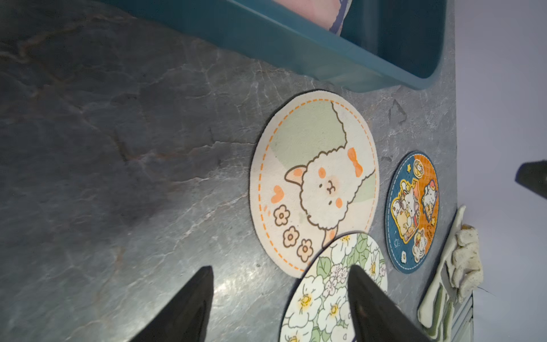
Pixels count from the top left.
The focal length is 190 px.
- distance, fingertips to the alpaca coaster at <313, 183>: 0.108 m
